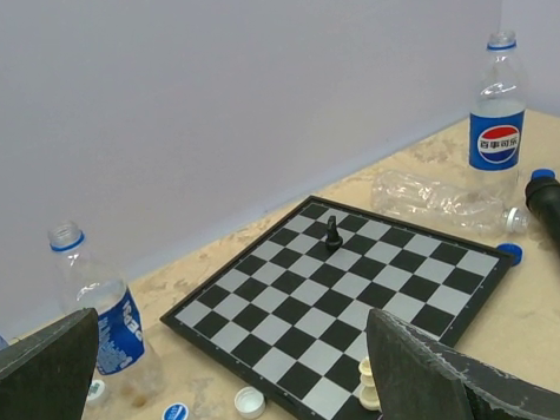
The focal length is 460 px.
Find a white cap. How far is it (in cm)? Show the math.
Position in the image: (250, 400)
Opposite edges: (239, 413), (259, 393)
Span in the image = √((259 - 239)² + (413 - 393)²) = 28 px
Actual span ≈ 2.8 cm
Distance = focal length · actual span / span in the image = 460 · 2.8 / 28 = 46.0 cm
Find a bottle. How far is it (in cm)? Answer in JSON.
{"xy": [90, 282], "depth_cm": 43.1}
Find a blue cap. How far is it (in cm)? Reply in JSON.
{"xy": [509, 247], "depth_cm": 55.9}
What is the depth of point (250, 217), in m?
0.785
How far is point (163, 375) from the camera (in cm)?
53.4
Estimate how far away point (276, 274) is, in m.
0.610
